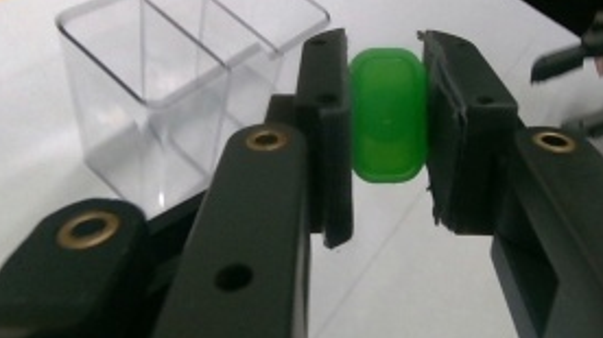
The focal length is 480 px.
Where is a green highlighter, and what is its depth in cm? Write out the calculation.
Location: (387, 73)
Opposite edges: (387, 49), (387, 182)
Size in pixels = 182 - 49 = 133 px
Actual size ≈ 2.9 cm
Depth = focal length * actual size / size in pixels = 480 * 2.9 / 133 = 10.5 cm
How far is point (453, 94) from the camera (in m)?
0.09
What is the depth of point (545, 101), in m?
0.44
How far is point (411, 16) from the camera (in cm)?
46.0
